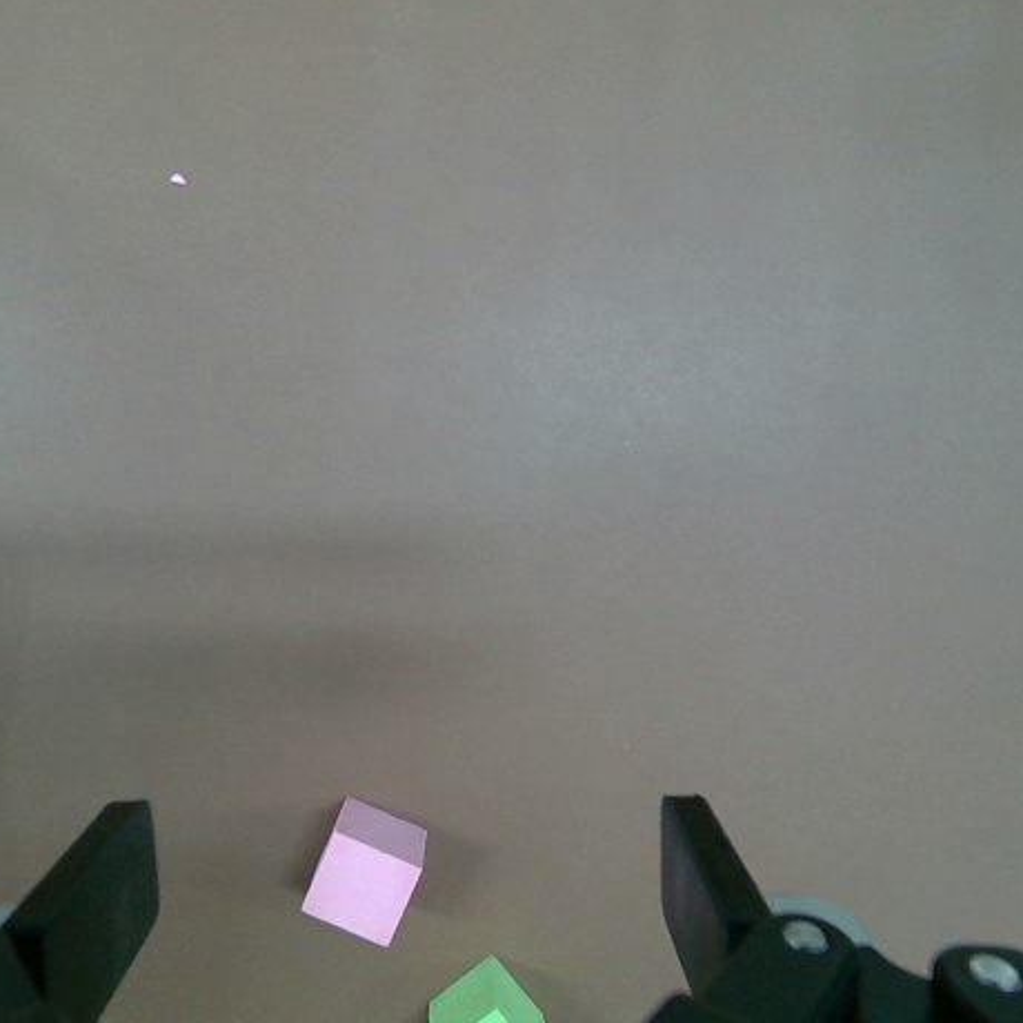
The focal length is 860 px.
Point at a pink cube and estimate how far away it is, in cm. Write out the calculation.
Pixel: (370, 866)
Edges: (323, 853), (413, 891)
Span in the image = sqrt((413 - 323)**2 + (891 - 853)**2) = 98 px
Actual span ~ 6.4 cm
Depth = focal length * actual span / span in the image = 860 * 6.4 / 98 = 56.2 cm
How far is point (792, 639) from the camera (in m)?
0.603
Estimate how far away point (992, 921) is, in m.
0.615
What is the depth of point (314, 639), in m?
0.610
